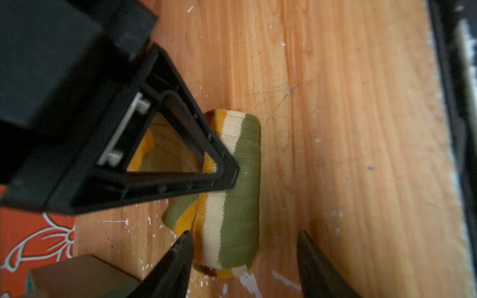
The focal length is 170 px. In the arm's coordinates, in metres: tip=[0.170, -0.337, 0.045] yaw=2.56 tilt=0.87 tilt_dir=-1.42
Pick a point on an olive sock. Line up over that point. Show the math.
Olive sock: at (237, 206)
Where the gripper would land: (254, 232)
Gap right in the image ≈ -0.008 m
Gap up in the image ≈ 0.015 m
Image right, in the arm's axes = (cos(yaw), sin(yaw)) = (cos(2.56), sin(2.56)) = (-0.836, 0.549)
Image up, in the arm's axes = (-sin(yaw), cos(yaw)) = (-0.549, -0.836)
Move = gap right × image right + gap up × image up = -0.008 × (-0.836, 0.549) + 0.015 × (-0.549, -0.836) = (-0.002, -0.017) m
Goal = tip + move = (0.170, -0.337) + (-0.002, -0.017) = (0.168, -0.354) m
Length of the move = √((-0.002)² + (-0.017)²) = 0.017 m
Already lined up (within 0.02 m)? 0.017 < 0.02, so yes
